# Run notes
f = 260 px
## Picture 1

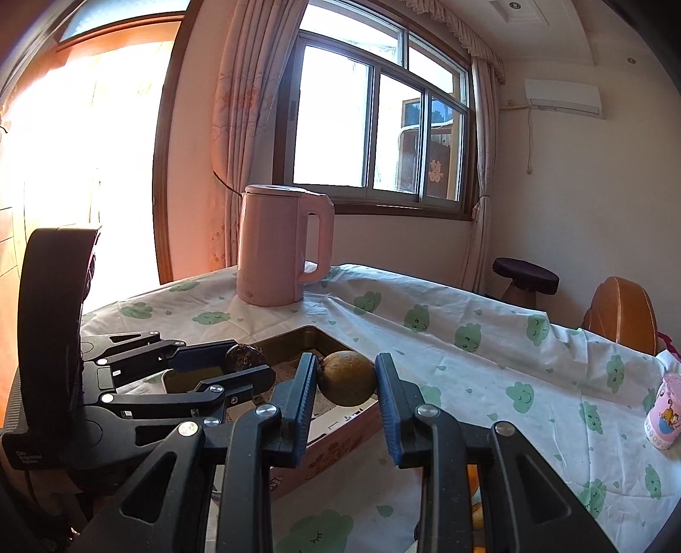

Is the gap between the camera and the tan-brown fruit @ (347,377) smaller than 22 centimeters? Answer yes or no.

Yes.

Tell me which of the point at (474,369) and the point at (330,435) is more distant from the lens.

The point at (474,369).

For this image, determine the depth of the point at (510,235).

Around 207.7 centimeters.

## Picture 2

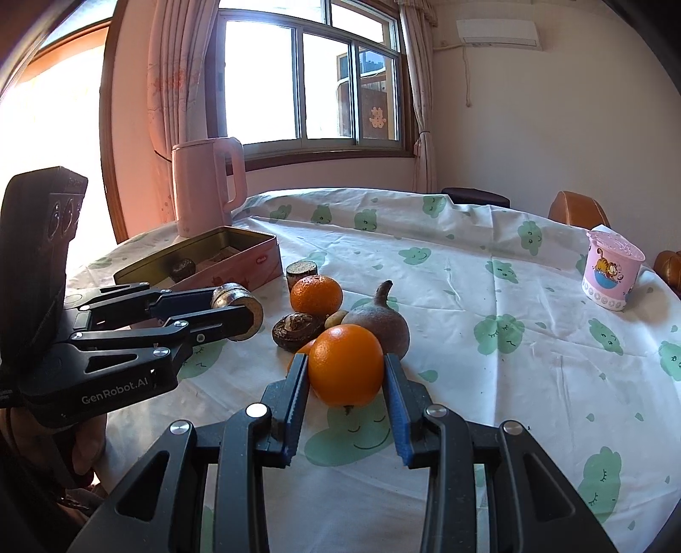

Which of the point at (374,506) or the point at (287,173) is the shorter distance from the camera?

The point at (374,506).

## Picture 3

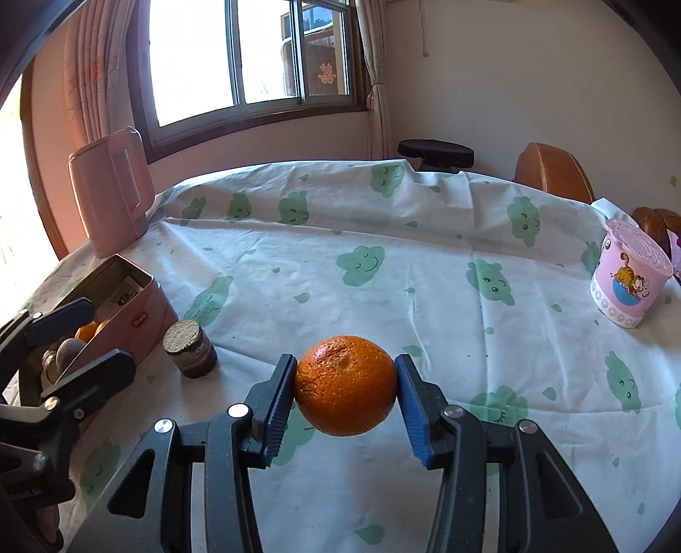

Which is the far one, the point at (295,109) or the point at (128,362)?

The point at (295,109).

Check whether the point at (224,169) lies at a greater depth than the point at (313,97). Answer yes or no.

No.

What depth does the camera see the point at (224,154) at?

Around 112.2 centimeters.

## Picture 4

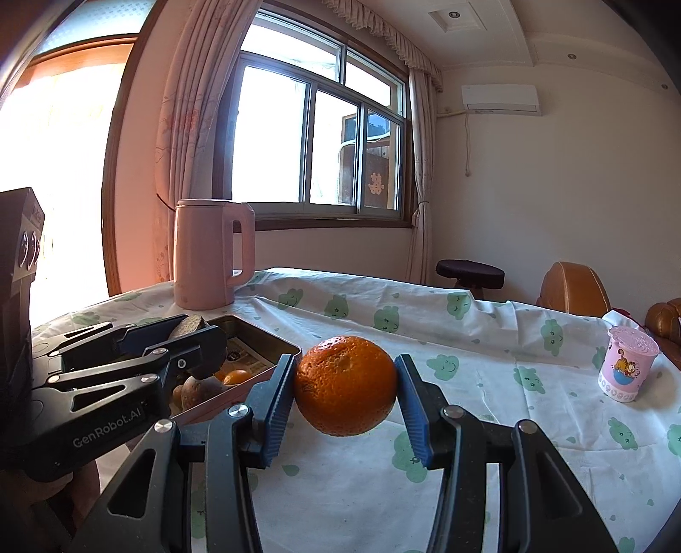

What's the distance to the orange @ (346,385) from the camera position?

Around 9.5 centimeters.

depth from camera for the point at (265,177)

Around 134.8 centimeters.

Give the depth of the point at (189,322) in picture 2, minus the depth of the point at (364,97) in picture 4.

-150.0 centimeters.

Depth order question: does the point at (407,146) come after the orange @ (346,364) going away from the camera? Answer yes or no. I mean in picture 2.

Yes.

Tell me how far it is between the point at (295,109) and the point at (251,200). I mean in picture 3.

Around 149.9 centimeters.

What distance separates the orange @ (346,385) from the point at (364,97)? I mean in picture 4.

Around 220.2 centimeters.

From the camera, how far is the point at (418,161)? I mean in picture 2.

Around 211.1 centimeters.

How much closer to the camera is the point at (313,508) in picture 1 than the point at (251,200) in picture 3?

18.8 centimeters.

